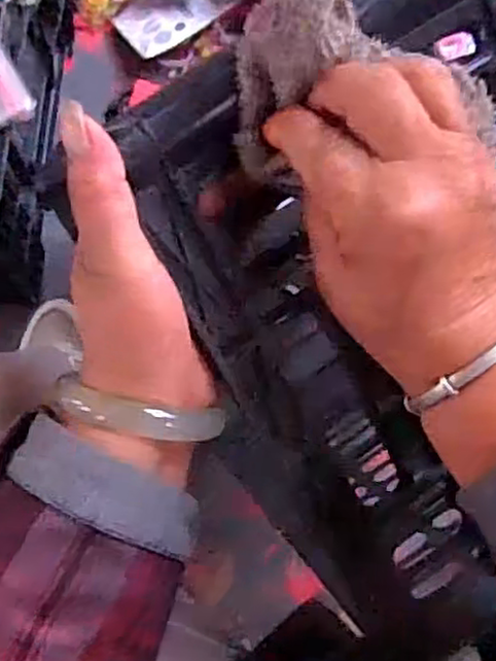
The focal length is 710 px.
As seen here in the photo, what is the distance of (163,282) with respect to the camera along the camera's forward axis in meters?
0.277

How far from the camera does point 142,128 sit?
11.18 inches

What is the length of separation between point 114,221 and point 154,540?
0.130 metres

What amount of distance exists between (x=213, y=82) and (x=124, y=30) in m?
0.724

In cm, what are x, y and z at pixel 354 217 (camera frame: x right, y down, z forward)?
(3.6, -3.7, 25.5)

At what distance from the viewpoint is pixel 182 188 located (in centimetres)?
29.9

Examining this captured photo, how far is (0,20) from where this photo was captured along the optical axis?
0.741m

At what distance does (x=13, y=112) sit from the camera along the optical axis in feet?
2.323

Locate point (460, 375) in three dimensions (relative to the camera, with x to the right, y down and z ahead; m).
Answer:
(0.081, 0.019, 0.277)

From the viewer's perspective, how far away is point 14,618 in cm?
26.6

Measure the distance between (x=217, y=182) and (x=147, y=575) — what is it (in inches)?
6.60

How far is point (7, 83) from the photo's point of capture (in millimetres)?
713

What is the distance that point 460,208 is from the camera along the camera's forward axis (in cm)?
24.7

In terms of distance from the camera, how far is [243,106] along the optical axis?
29.1 cm

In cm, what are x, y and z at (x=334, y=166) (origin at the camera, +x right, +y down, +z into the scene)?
(3.0, -5.6, 26.1)
